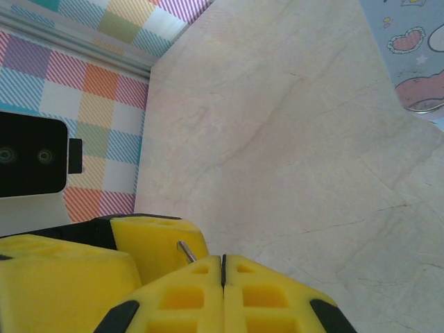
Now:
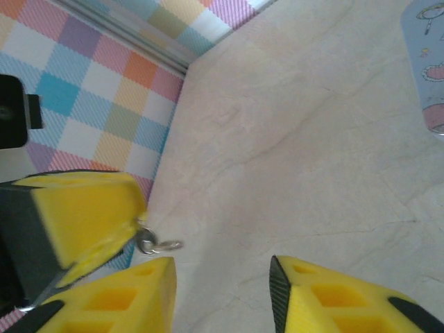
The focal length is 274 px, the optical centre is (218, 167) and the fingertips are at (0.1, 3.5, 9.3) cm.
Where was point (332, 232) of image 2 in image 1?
[321, 227]
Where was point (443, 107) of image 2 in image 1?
[416, 82]
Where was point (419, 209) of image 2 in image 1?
[407, 191]
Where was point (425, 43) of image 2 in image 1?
[386, 11]
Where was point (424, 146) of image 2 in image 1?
[402, 122]
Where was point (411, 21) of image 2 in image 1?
out of view
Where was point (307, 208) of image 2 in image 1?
[292, 204]
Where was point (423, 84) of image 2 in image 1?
[391, 58]
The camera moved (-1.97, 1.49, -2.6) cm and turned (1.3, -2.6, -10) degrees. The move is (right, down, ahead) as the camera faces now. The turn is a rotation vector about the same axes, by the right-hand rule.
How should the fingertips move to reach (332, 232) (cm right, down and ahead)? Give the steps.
Match in image 1: (321, 227)
Lens distortion: small
Corrected for the turn = (321, 227) rotated by (-1.3, 2.6, 10) degrees = (323, 253)
Disparity in y = 253 - 232 = 21 px
Pixels from centre = 253 - 167 = 86 px
Depth = (focal length · move down - pixels from centre · move ahead) / disparity = (274 · 1.49 - 86 · (-2.6)) / 21 = (408.26 - (-223.6)) / 21 = 631.86 / 21 = 30.1 cm
Right of the camera = (x - centre x) · depth / focal length = (332 - 218) · 30.1 / 274 = 12.5 cm
Down from the camera = (y - centre y) · depth / focal length = (232 - 167) · 30.1 / 274 = 7.1 cm
Offset = (right, down, depth) - fingertips = (12.5, 7.1, 30.1) - (0.1, 3.5, 9.3) = (12.4, 3.6, 20.8) cm
Between the fingers? no
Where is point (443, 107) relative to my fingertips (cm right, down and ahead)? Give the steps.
Match in image 1: (416, 82)
Lens distortion: small
Corrected for the turn = (416, 82) rotated by (-1.3, 2.6, 10) degrees = (446, 124)
Disparity in y = 124 - 107 = 17 px
Pixels from centre = 124 - 167 = -43 px
Depth = (focal length · move down - pixels from centre · move ahead) / disparity = (274 · 1.49 - (-43) · (-2.6)) / 17 = (408.26 - 111.8) / 17 = 296.46 / 17 = 17.4 cm
Right of the camera ≈ 14.5 cm
Down from the camera ≈ -3.8 cm
Offset = (right, down, depth) - fingertips = (14.5, -3.8, 17.4) - (0.1, 3.5, 9.3) = (14.4, -7.3, 8.1) cm
Between the fingers? no
